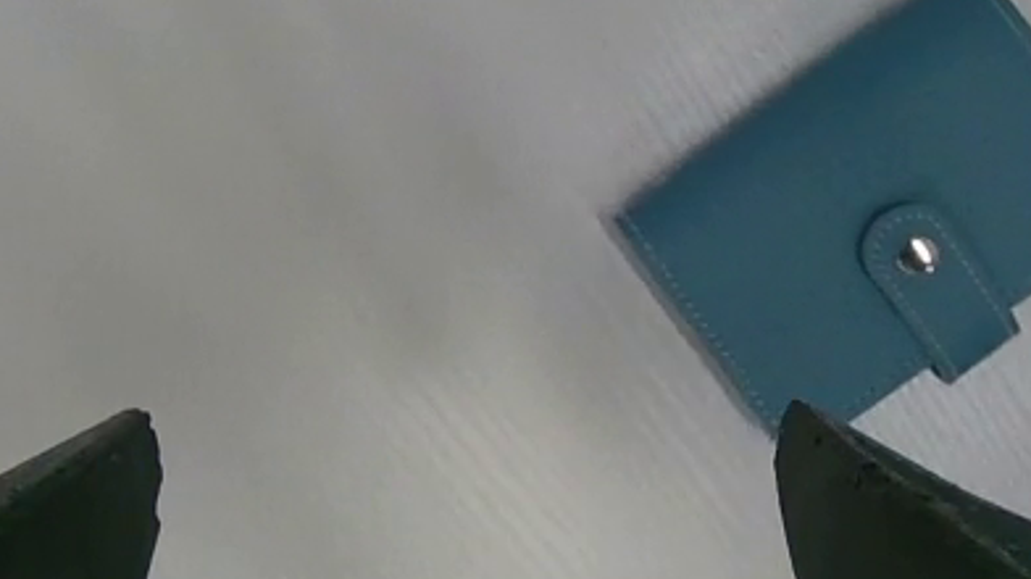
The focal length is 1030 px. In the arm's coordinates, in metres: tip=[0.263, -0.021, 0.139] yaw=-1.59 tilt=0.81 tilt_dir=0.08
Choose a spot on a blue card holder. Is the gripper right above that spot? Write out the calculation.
Blue card holder: at (850, 243)
Spot straight below the gripper: (526, 334)
Gap right in the picture ≈ 0.080 m
Gap up in the picture ≈ 0.026 m
Picture right, in the arm's axes = (cos(yaw), sin(yaw)) = (cos(-1.59), sin(-1.59)) = (-0.019, -1.000)
Picture up, in the arm's axes = (-sin(yaw), cos(yaw)) = (1.000, -0.019)
Move = gap right * picture right + gap up * picture up = 0.080 * (-0.019, -1.000) + 0.026 * (1.000, -0.019) = (0.024, -0.080) m
Goal = tip + move = (0.263, -0.021) + (0.024, -0.080) = (0.287, -0.101) m
Distance to move = sqrt(0.024^2 + (-0.080)^2) = 0.084 m
Lined up (within 0.02 m)? 0.084 >= 0.02, so no
